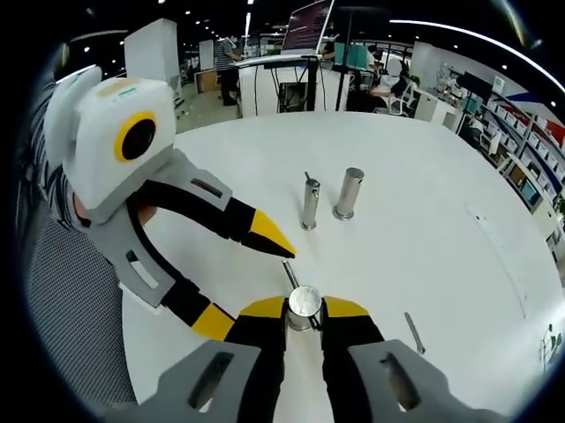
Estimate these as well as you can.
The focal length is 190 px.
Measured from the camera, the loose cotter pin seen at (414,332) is 13.0 cm away.
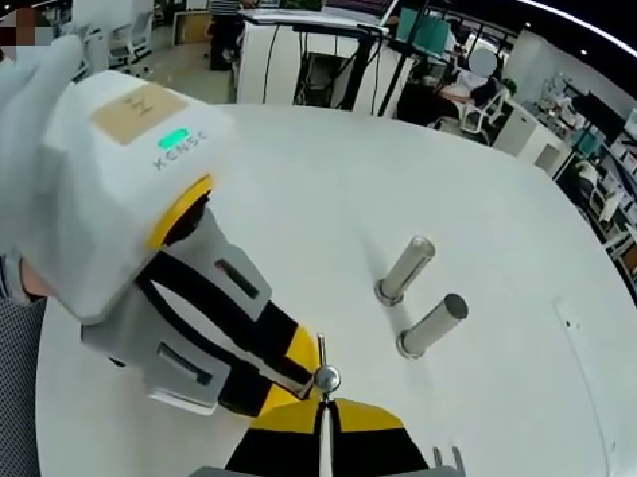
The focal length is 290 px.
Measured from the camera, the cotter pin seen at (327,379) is 11.7 cm away.
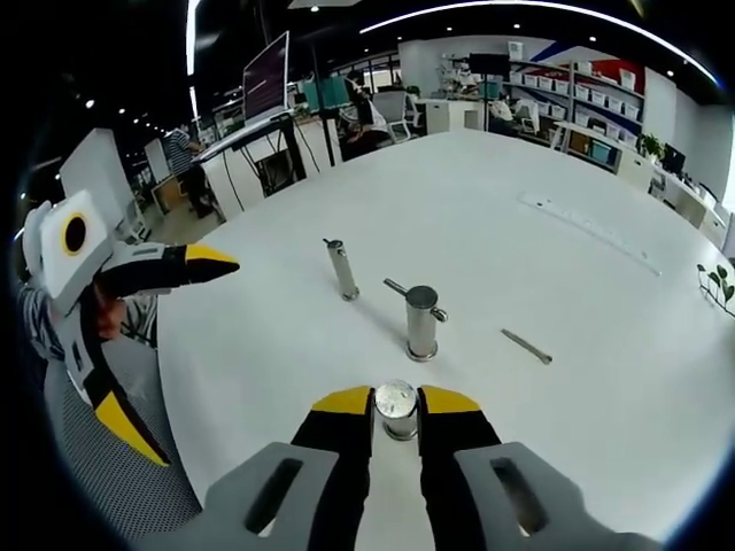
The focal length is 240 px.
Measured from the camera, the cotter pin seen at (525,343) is 17.6 cm away.
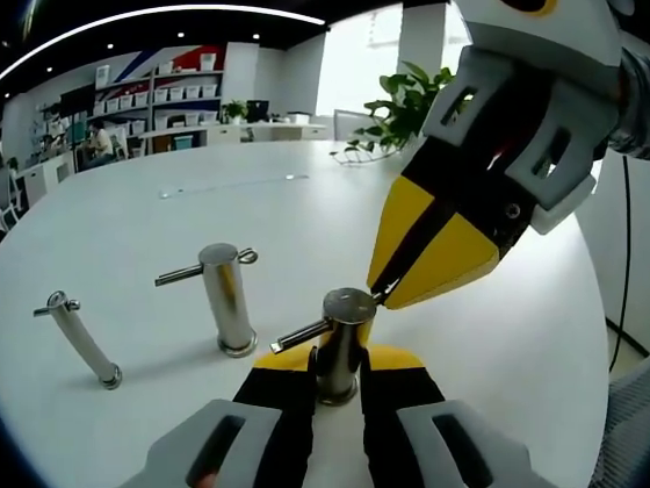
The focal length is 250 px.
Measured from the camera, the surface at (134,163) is 60.9 cm away.
